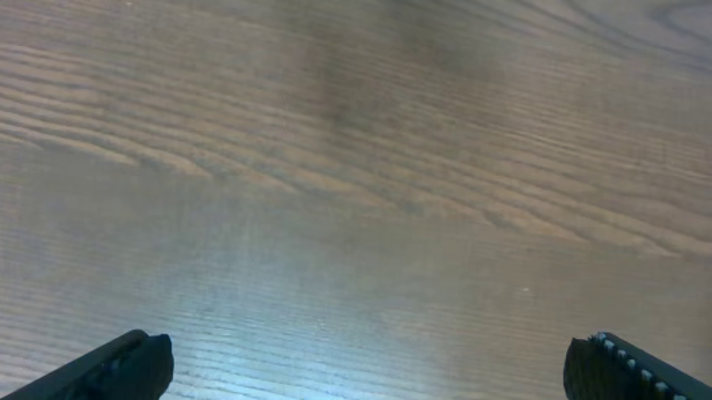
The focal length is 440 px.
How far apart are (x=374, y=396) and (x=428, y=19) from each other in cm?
34.3

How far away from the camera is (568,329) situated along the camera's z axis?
39.6 cm

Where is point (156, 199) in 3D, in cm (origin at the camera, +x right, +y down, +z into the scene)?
(-16.5, -0.1, 36.8)

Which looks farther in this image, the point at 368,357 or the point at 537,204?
the point at 537,204

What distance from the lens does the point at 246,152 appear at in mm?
379

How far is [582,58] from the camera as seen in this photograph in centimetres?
42.3

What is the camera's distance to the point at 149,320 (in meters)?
0.359

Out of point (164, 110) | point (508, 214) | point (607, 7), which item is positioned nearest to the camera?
point (164, 110)

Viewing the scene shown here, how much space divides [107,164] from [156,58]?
3.84 inches

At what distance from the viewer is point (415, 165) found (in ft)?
1.294

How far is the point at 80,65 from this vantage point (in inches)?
14.59

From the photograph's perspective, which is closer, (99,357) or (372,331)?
(99,357)

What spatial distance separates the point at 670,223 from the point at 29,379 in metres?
0.580

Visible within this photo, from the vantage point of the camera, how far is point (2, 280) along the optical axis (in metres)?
0.350

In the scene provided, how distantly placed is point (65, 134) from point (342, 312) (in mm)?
271

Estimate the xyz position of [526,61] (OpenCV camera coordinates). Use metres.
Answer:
(0.164, -0.133, 0.415)

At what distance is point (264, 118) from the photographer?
383 mm

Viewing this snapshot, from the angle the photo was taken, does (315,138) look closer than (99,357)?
No

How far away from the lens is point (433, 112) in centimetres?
40.0

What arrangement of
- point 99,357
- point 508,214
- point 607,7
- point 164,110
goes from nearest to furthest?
point 99,357, point 164,110, point 508,214, point 607,7

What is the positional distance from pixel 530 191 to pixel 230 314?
28.8cm

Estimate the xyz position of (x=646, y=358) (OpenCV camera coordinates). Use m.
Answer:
(0.053, 0.029, 0.077)

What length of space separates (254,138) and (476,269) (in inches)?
8.94
